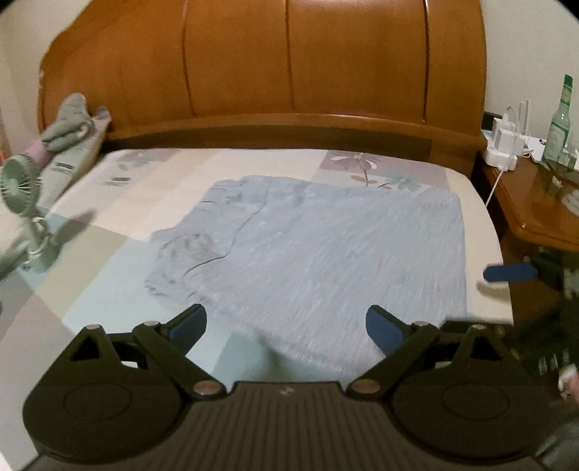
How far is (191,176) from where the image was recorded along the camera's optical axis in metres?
0.487

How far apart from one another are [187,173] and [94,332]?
475 mm

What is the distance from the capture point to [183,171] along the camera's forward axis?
0.508 metres

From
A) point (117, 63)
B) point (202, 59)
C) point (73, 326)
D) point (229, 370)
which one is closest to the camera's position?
point (229, 370)

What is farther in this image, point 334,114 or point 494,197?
point 334,114

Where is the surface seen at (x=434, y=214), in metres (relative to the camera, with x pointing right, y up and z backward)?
(0.199, 0.040, -0.322)

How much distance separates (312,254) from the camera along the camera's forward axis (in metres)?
0.303

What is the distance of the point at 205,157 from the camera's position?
54.6 cm

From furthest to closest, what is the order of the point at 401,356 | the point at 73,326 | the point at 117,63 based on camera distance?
the point at 117,63 → the point at 73,326 → the point at 401,356

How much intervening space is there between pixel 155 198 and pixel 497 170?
63.5 cm

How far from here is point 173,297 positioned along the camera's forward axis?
0.280m

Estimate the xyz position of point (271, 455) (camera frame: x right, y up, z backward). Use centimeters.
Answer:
(-0.3, -3.9, -3.9)

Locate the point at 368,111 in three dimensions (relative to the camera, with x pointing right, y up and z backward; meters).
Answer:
(0.154, 0.248, -0.443)

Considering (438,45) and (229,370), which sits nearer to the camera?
(229,370)

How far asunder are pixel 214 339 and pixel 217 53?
22.18 inches

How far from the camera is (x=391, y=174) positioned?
0.417 meters

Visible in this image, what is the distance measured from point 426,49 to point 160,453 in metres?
0.558

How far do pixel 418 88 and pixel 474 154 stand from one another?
0.162 m

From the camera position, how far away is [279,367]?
8.41 inches

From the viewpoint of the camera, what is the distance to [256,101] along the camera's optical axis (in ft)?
1.670

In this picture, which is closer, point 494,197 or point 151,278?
point 151,278

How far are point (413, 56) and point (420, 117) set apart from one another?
0.118 m

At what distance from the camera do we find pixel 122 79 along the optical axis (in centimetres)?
57.5
